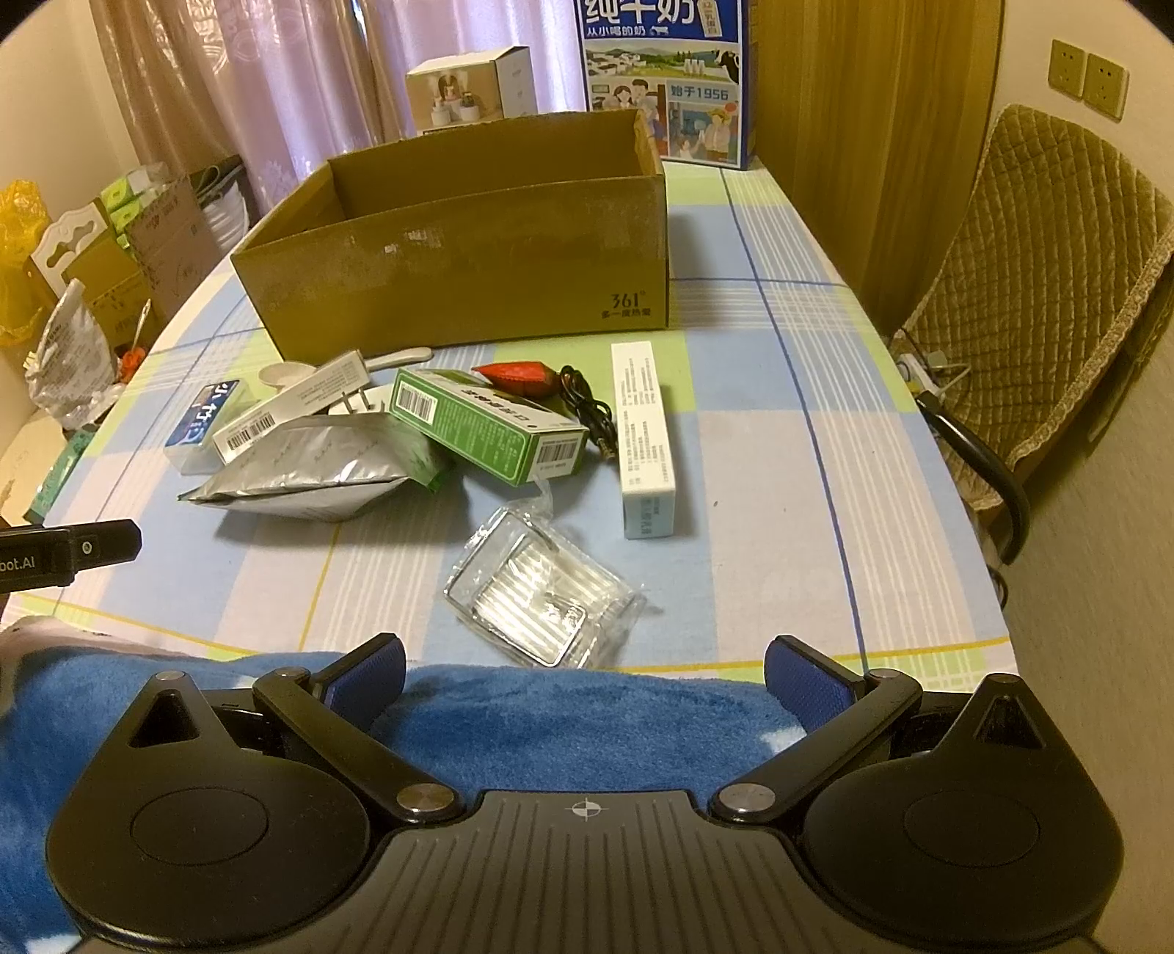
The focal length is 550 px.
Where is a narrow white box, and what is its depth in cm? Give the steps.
Position in the image: (646, 459)
Opposite edges: (619, 441), (668, 437)
Apparent size = √((668 − 619)² + (441 − 437)²) = 49 px
True size ≈ 2.7 cm
Depth = focal length × true size / apparent size = 550 × 2.7 / 49 = 30.3 cm
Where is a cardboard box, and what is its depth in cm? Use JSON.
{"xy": [532, 227], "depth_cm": 33.5}
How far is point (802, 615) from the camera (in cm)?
26.0
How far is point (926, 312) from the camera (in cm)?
84.1
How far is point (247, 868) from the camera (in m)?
0.04
